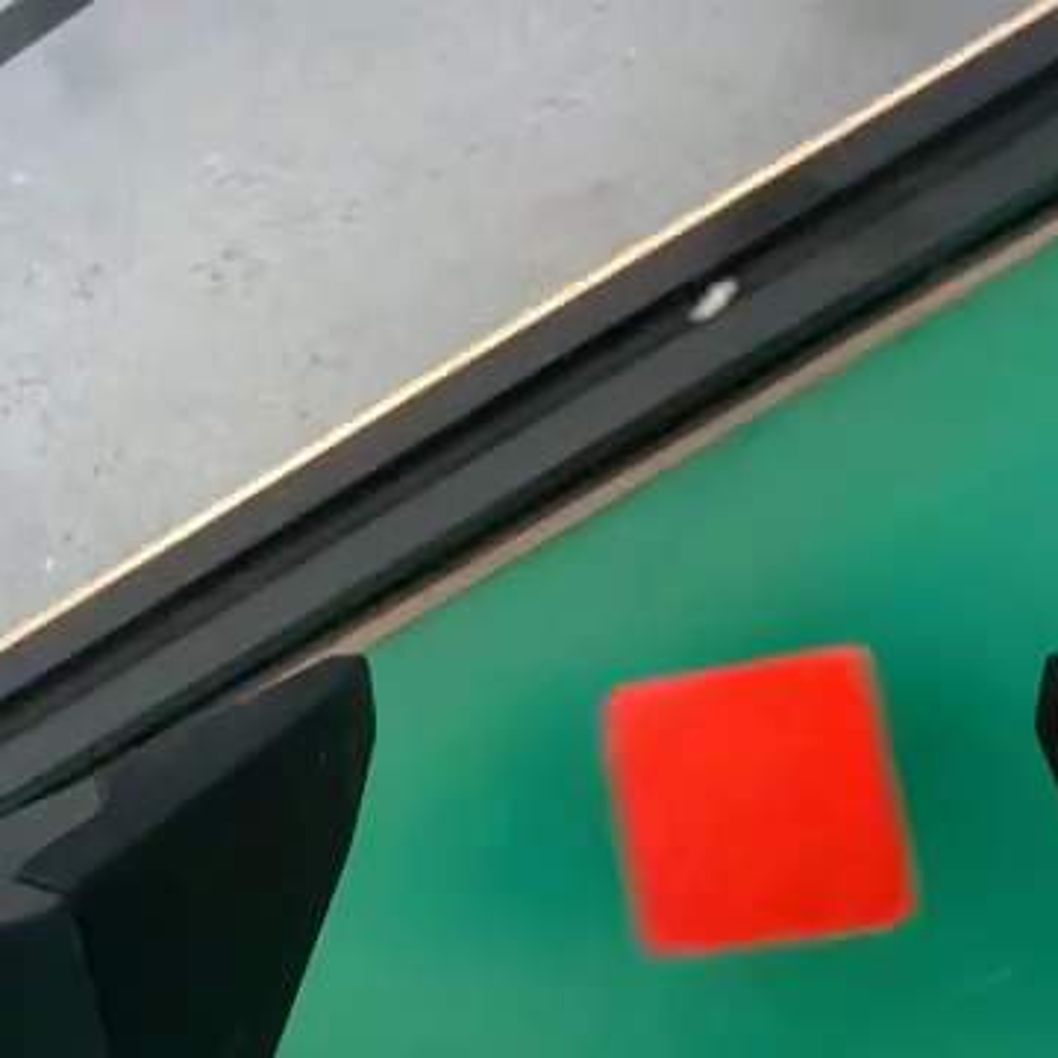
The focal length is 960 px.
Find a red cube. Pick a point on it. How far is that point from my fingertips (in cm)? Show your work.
Where the fingertips would meet: pixel (707, 705), depth ≈ 11.0 cm
Red cube: pixel (756, 794), depth ≈ 10.4 cm
Ahead = object depth - fingertip depth = 10.4 - 11.0 = -0.6 cm
Right of the fingertips ≈ 0.5 cm
Down from the fingertips ≈ 0.9 cm
Distance = √(ahead² + right² + down²) = √((-0.6)² + 0.5² + 0.9²) = 1.2 cm
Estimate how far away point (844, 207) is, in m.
0.123
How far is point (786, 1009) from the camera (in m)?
0.129
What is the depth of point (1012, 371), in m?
0.133
